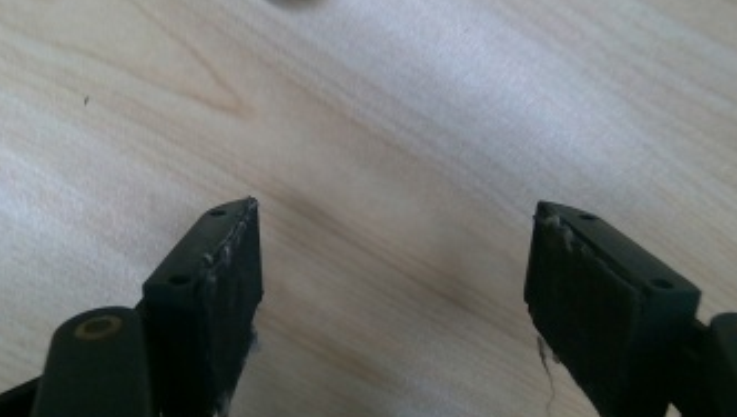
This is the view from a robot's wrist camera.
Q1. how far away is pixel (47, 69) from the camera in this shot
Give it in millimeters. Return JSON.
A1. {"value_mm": 105}

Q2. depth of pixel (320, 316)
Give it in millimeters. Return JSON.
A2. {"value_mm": 116}

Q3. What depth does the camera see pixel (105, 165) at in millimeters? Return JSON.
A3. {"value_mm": 108}

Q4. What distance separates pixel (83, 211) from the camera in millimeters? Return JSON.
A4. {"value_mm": 107}

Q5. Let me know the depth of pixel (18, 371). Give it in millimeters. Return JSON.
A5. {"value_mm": 106}

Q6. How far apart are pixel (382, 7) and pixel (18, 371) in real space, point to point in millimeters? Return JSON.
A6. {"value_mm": 119}

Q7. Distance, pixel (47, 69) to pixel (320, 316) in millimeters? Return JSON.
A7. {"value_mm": 83}

